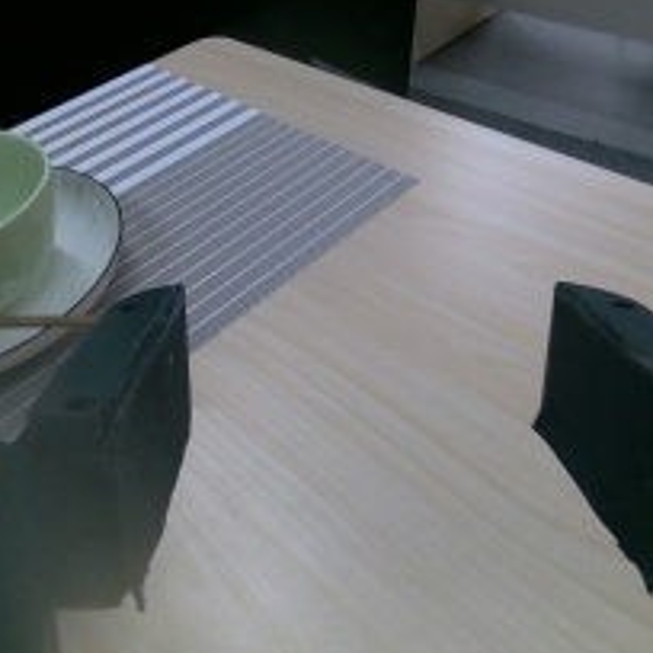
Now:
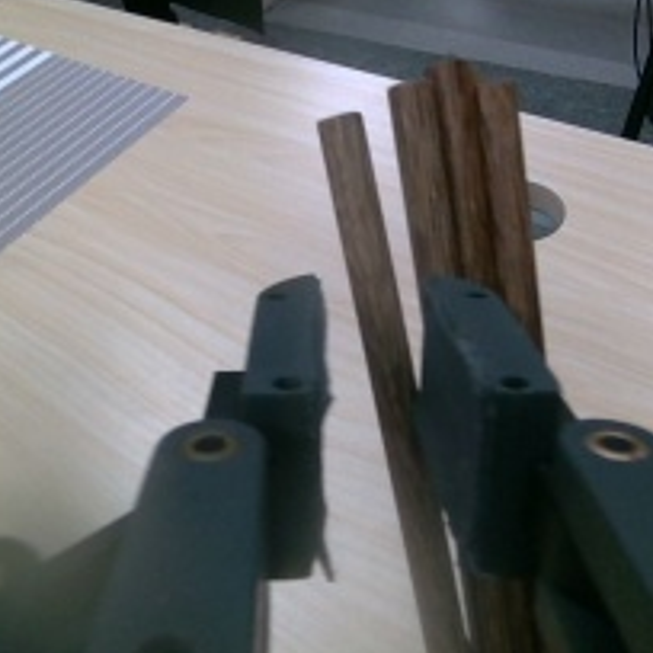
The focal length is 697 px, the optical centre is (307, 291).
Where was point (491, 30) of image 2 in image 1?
[639, 119]
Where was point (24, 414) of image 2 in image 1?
[254, 554]
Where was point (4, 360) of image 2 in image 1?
[227, 475]
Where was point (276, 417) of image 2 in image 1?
on the gripper
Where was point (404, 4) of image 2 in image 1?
[547, 83]
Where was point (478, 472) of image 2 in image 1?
on the gripper
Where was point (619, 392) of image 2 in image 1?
out of view
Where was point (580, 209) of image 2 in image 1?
out of view
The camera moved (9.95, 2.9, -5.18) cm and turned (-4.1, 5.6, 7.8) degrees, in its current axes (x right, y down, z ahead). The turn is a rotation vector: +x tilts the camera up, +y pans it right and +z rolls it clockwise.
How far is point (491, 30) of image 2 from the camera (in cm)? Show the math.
Same point in image 1: (639, 119)
Lens distortion: small
With the camera's turn undone = (639, 119) rotated by (4.1, -5.6, -7.8) degrees = (537, 34)
Shift in x = 537 - 491 = 46 px
Pixels from centre = 537 - 307 = 230 px
Depth = (focal length * move right - pixels from centre * move ahead) / shift = (697 * 9.95 - 230 * (-5.18)) / 46 = (6935.15 - (-1191.4)) / 46 = 8126.55 / 46 = 176.7 cm
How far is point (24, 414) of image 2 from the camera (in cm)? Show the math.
Same point in image 1: (254, 554)
Lens distortion: small
With the camera's turn undone = (254, 554) rotated by (4.1, -5.6, -7.8) degrees = (220, 510)
Shift in x = 220 - 24 = 196 px
Pixels from centre = 220 - 307 = -87 px
Depth = (focal length * move right - pixels from centre * move ahead) / shift = (697 * 9.95 - (-87) * (-5.18)) / 196 = (6935.15 - 450.66) / 196 = 6484.49 / 196 = 33.1 cm
